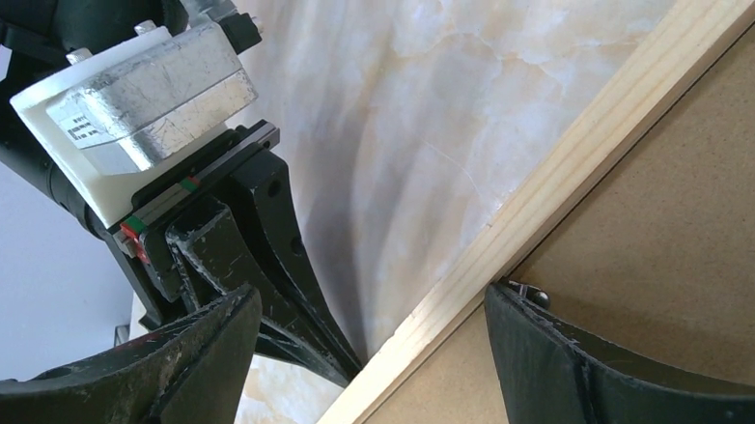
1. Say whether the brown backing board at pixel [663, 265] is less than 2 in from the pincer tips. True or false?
false
